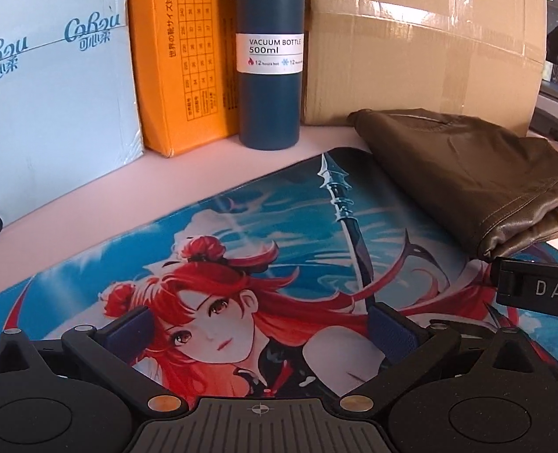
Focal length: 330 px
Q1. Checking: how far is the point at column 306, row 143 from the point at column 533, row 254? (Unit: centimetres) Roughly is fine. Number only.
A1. 25

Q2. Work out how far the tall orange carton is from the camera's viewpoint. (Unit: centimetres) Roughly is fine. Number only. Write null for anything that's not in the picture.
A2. 26

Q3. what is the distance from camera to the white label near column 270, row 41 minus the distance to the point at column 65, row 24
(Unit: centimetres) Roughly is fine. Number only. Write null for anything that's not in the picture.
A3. 7

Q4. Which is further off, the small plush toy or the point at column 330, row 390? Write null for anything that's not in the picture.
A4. null

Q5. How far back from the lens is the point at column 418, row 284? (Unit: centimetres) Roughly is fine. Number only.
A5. 18

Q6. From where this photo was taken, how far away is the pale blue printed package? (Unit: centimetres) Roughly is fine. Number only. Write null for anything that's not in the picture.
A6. 17

